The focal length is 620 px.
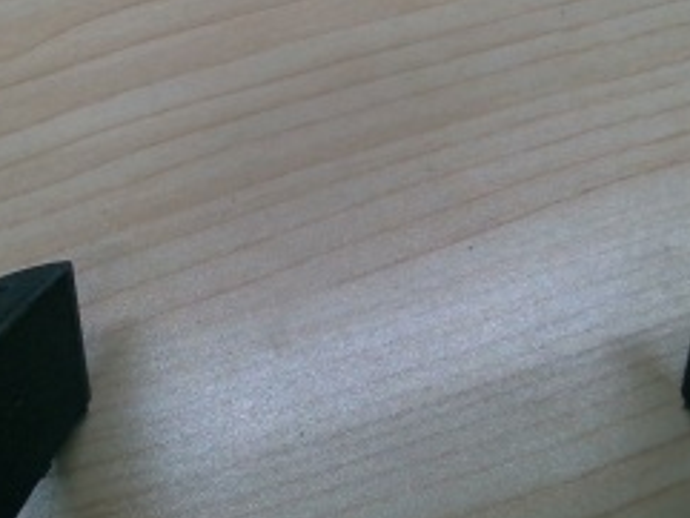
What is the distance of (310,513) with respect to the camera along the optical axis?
100mm

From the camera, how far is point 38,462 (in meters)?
0.078

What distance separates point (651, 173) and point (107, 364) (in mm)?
113

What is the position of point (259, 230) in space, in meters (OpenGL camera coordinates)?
(-0.017, 0.006, -0.121)

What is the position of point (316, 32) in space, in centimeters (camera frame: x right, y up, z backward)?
(-0.7, 5.2, -14.3)

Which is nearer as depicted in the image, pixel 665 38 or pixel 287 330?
pixel 287 330

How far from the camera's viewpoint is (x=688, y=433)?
0.107 m

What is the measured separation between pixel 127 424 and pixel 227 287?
3.0 centimetres

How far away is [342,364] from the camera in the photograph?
11.0 cm

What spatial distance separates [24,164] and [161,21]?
4.7 cm

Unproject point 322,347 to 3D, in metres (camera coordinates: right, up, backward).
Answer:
(-0.004, -0.016, -0.111)

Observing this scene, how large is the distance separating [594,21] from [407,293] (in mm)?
83

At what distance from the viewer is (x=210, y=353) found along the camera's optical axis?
110 millimetres

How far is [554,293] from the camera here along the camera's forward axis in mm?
117

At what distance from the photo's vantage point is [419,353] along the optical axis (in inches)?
4.39

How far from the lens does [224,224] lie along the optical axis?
12.1 cm

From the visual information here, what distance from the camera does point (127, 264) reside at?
0.383ft

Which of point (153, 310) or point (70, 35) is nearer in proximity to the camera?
point (153, 310)

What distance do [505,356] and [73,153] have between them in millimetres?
95

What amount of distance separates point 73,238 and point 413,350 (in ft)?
0.224
